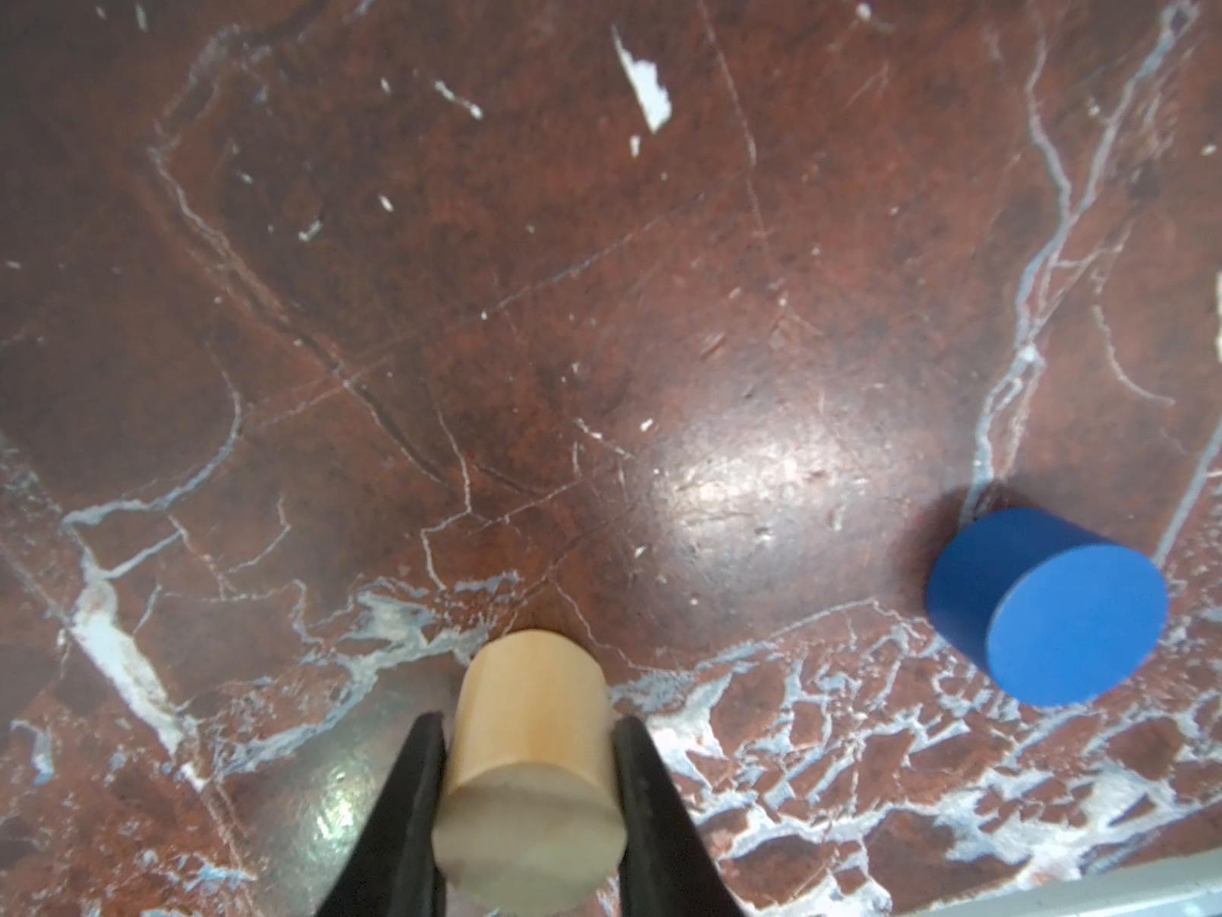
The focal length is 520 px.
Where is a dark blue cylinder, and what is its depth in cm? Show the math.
Location: (1045, 600)
Edge pixels: (1007, 692), (1079, 527)
Apparent size = sqrt((1079 - 1007)^2 + (692 - 527)^2) = 180 px
Real size: about 2.9 cm
Distance from the camera = focal length * real size / apparent size = 520 * 2.9 / 180 = 8.4 cm
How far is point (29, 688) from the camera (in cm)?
10.8
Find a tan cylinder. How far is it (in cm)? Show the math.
Location: (530, 823)
Edge pixels: (449, 757), (617, 790)
Apparent size = sqrt((617 - 449)^2 + (790 - 757)^2) = 171 px
Real size: about 2.7 cm
Distance from the camera = focal length * real size / apparent size = 520 * 2.7 / 171 = 8.2 cm
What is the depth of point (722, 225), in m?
0.08
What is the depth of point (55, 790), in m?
0.12
